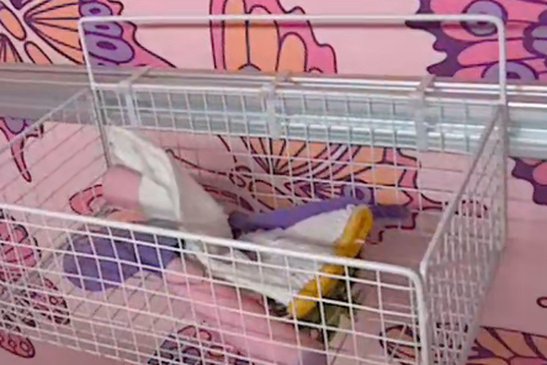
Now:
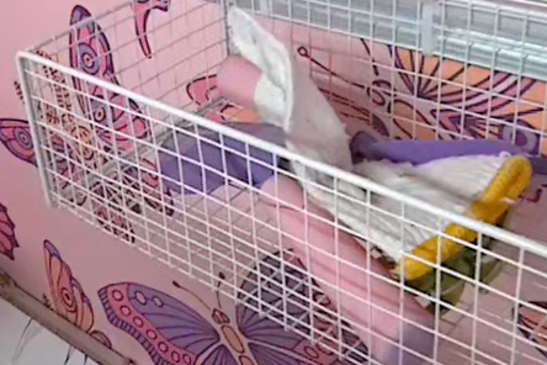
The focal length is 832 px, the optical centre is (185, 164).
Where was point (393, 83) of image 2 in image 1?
[250, 166]
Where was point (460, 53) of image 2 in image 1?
[300, 134]
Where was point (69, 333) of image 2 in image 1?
out of view
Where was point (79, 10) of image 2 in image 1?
out of view
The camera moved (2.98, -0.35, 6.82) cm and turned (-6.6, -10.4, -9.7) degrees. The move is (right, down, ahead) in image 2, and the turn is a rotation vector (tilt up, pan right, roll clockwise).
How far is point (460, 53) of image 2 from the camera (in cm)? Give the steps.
Same point in image 1: (300, 134)
Lens distortion: small, but non-square pixels can throw off triangulation
Depth by eye ~ 39.6 cm
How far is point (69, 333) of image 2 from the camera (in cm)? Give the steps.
Same point in image 1: out of view, so can't triangulate
Depth by eye ~ 84.6 cm
